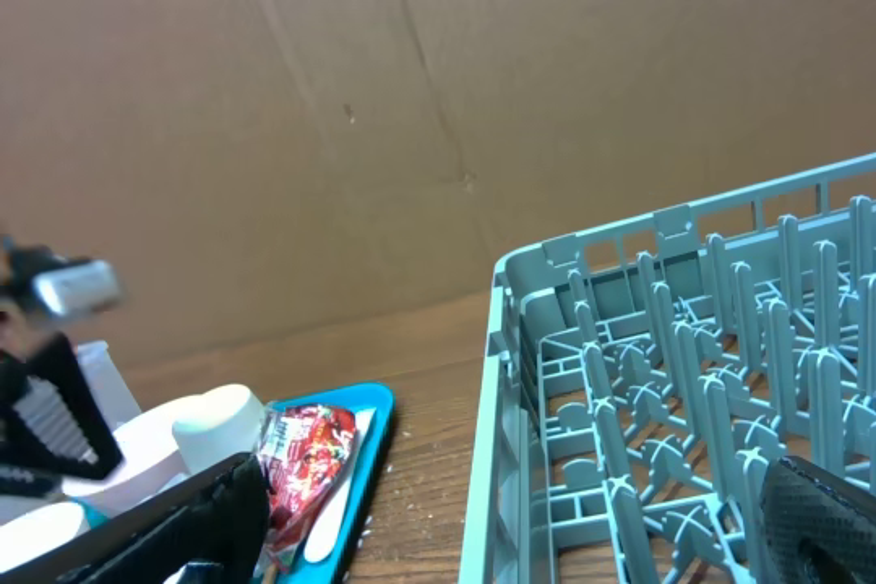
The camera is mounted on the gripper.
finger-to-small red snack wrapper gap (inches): 13.4
